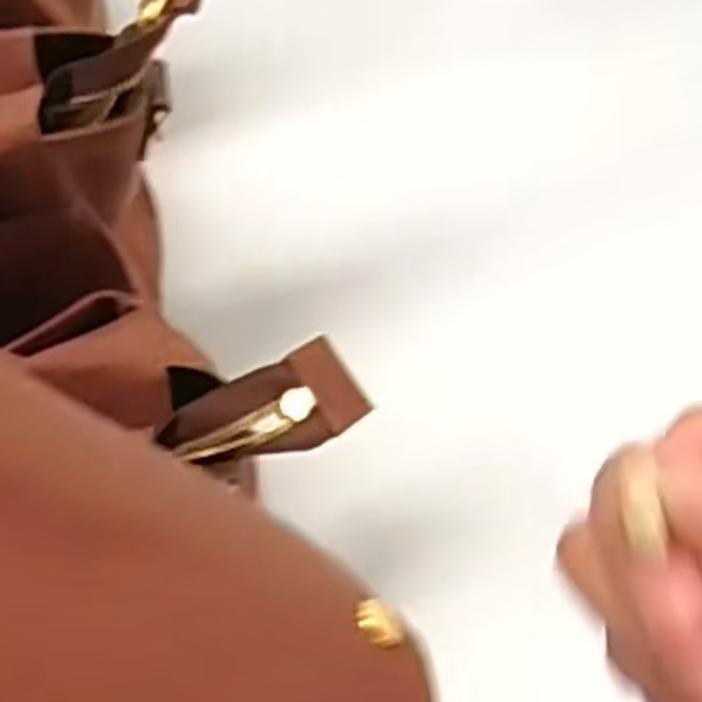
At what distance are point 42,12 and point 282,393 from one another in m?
0.21

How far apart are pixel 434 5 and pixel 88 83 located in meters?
0.28

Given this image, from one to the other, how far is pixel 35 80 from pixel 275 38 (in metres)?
0.24

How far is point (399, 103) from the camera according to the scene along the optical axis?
2.034 ft

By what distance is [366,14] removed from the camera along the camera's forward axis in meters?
0.61

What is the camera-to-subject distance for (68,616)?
0.14 metres

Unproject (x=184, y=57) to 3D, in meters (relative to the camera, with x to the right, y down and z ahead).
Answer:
(-0.090, -0.159, 0.608)

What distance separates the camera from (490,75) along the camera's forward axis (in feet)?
2.02

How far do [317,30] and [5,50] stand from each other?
0.820ft

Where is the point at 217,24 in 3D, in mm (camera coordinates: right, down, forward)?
(-72, -177, 607)

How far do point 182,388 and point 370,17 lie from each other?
0.32 meters

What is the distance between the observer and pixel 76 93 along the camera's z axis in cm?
39.0

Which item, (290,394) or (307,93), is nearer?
(290,394)

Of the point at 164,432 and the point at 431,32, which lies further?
the point at 431,32

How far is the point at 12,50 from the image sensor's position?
39.6 centimetres

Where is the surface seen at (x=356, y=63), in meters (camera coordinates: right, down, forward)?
(0.003, -0.158, 0.617)

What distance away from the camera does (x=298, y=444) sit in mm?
394

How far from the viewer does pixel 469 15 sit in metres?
0.61

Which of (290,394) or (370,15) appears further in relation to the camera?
(370,15)

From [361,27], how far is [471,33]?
60 mm

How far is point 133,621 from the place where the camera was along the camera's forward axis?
0.15 meters
